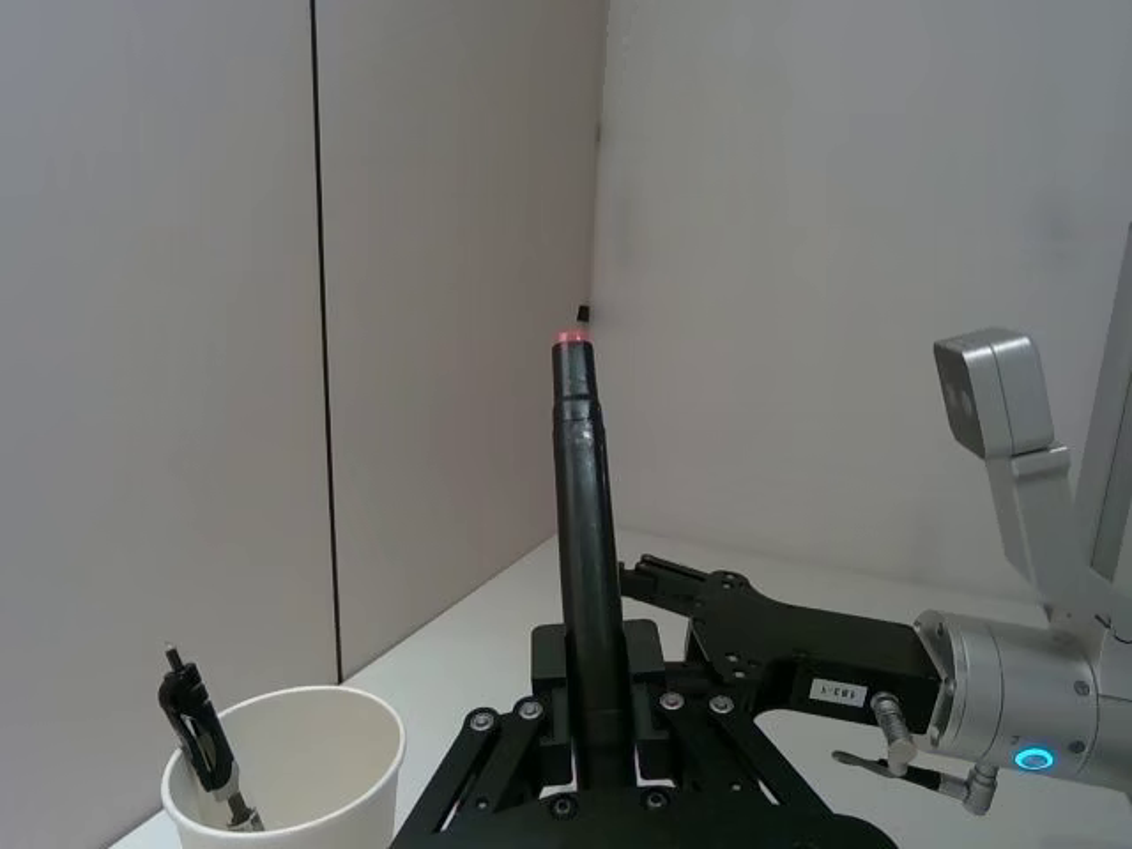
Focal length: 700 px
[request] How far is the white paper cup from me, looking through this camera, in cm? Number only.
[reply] 31
